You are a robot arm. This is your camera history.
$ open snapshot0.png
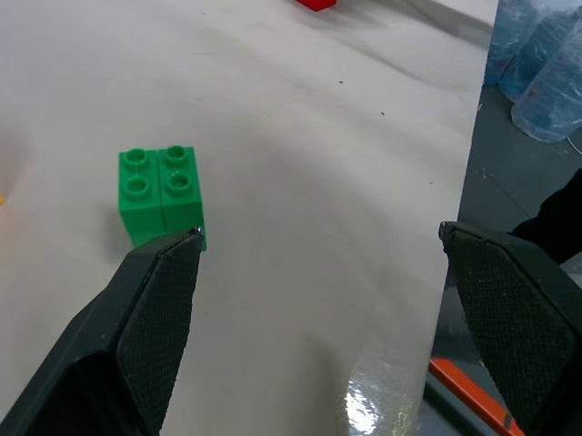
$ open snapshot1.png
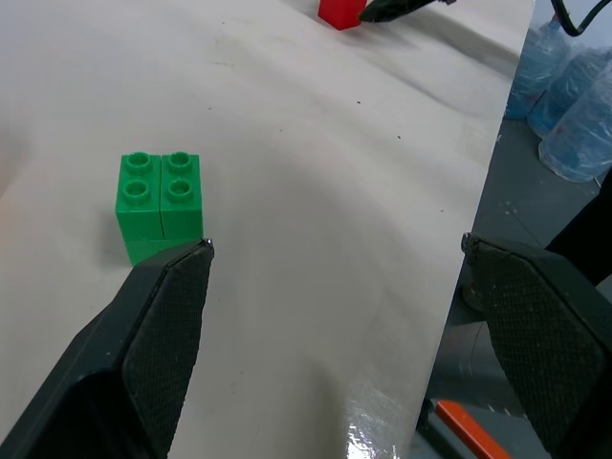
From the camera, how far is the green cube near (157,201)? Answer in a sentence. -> The camera is separated from the green cube near (157,201) by 141 mm.
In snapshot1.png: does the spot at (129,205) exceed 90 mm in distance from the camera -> Yes
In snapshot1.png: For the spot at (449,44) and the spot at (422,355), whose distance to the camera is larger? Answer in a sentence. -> Of the spot at (449,44) and the spot at (422,355), the one sitting further away is the spot at (449,44).
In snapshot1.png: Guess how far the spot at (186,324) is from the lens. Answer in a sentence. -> From the look of it, the spot at (186,324) is 80 mm from the camera.
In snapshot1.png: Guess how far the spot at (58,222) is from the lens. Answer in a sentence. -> The depth at the spot at (58,222) is 166 mm.
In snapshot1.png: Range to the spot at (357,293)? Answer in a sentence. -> The distance between the lens and the spot at (357,293) is 176 mm.
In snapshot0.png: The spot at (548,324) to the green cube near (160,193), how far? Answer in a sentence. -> The direct distance between the spot at (548,324) and the green cube near (160,193) works out to 125 mm.
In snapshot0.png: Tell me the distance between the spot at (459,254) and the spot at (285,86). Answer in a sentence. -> As the crow flies, the spot at (459,254) to the spot at (285,86) is 198 mm.
